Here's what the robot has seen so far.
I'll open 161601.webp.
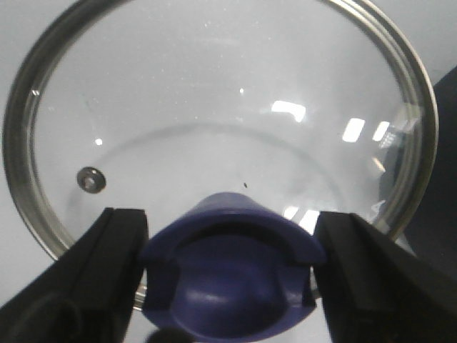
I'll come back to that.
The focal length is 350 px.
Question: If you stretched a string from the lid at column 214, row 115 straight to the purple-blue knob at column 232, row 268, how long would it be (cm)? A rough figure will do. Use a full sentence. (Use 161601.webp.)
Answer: The real-world distance between the lid at column 214, row 115 and the purple-blue knob at column 232, row 268 is approximately 12 cm.

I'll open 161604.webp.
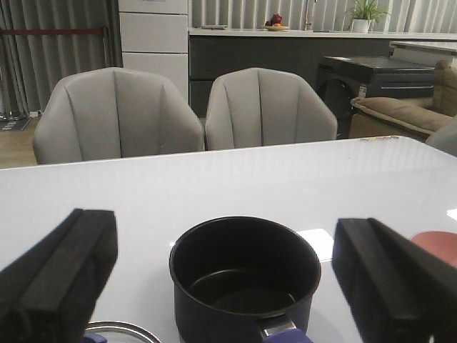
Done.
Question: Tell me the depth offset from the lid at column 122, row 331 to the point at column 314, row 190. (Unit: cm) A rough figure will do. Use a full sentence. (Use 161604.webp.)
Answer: The point at column 314, row 190 is farther from the camera than the lid at column 122, row 331 by 35 cm.

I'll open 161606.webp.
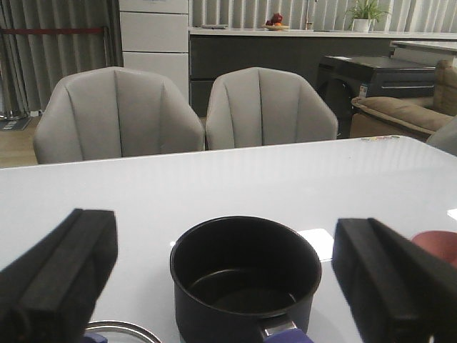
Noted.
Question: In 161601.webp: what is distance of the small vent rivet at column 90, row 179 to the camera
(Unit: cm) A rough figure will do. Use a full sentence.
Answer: The distance from the camera to the small vent rivet at column 90, row 179 is 21 cm.

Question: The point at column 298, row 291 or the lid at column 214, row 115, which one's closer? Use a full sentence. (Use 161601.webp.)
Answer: Checking the lid at column 214, row 115 against the point at column 298, row 291, the one with less depth is the point at column 298, row 291.

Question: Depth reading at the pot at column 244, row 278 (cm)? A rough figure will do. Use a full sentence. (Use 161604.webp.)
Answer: Looking through the camera, the pot at column 244, row 278 is about 48 cm away.

